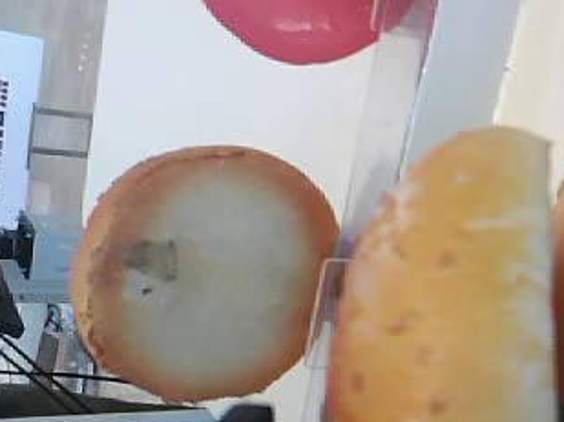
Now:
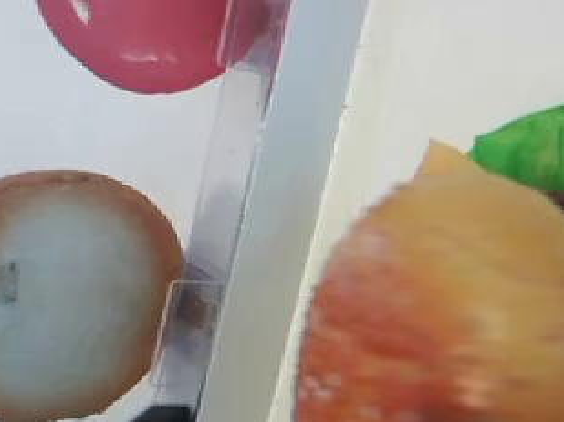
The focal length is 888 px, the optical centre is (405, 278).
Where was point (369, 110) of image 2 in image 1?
[534, 72]
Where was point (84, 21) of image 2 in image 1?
out of view
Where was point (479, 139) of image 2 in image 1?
out of view
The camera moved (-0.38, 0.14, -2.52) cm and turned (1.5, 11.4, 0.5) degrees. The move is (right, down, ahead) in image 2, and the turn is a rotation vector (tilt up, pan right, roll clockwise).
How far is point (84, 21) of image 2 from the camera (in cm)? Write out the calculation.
In image 1: out of view, so can't triangulate
Depth ≈ 28.8 cm
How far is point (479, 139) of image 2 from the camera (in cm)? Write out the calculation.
In image 1: out of view, so can't triangulate
Depth ≈ 22.3 cm
